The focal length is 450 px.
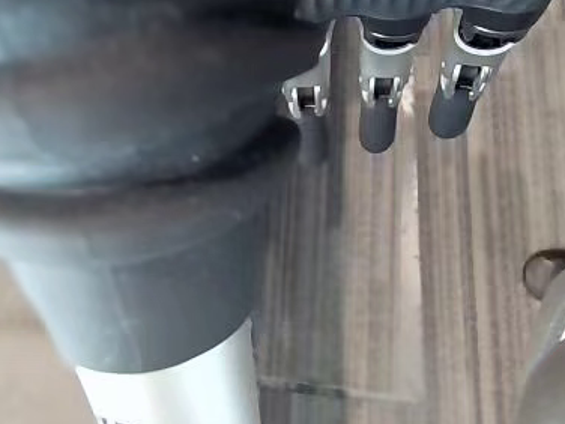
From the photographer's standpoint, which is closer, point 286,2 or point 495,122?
point 286,2

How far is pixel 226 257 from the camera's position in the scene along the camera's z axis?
0.230ft

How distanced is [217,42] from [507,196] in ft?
1.81

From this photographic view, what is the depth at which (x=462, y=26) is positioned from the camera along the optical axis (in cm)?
12.2

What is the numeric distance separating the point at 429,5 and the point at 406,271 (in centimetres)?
51.1

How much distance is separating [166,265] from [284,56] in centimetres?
3.4

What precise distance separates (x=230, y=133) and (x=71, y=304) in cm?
3.3

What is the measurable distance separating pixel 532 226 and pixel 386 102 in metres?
0.43

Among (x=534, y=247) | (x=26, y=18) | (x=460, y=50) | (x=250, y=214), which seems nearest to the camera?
(x=26, y=18)

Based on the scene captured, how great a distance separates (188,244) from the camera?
6.4cm

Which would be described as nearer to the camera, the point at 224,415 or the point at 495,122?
the point at 224,415

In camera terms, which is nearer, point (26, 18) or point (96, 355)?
point (26, 18)

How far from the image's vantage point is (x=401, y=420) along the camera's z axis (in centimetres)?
55.6

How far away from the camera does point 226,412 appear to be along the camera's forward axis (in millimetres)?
84

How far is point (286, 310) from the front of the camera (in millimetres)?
643

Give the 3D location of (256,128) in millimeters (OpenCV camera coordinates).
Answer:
(-4, -12, 64)

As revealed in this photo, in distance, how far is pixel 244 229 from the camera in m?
0.07

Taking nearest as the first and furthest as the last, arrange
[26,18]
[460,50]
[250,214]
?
[26,18] < [250,214] < [460,50]

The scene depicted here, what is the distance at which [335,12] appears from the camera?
0.273ft

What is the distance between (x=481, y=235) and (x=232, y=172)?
535 millimetres

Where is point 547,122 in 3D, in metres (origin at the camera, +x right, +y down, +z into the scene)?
(0.320, -0.107, 0.515)

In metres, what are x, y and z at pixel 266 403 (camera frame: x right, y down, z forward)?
(-0.020, 0.263, 0.648)

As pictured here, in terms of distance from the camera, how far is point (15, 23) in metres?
0.05
